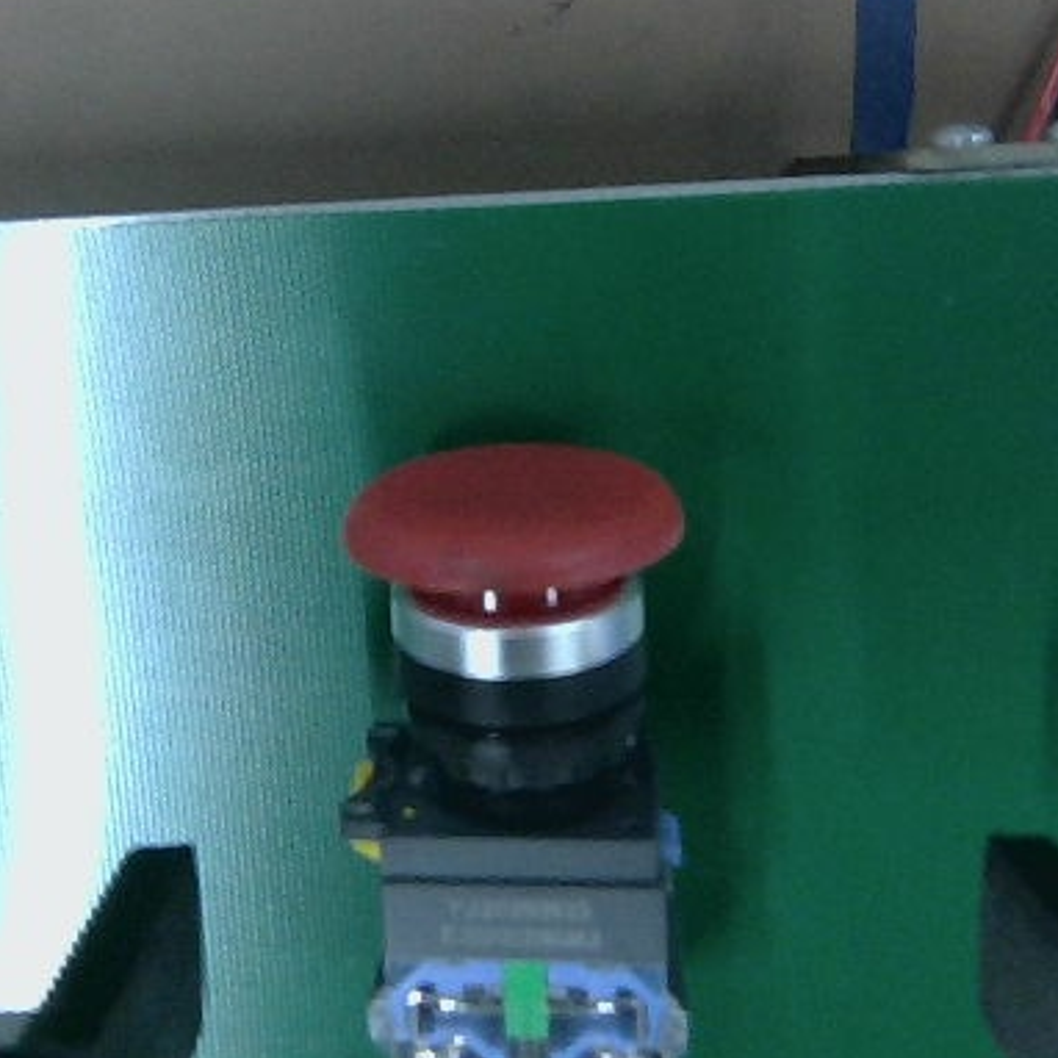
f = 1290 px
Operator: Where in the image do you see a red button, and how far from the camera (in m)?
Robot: <516, 533>, 0.142m
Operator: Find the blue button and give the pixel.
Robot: Not found.
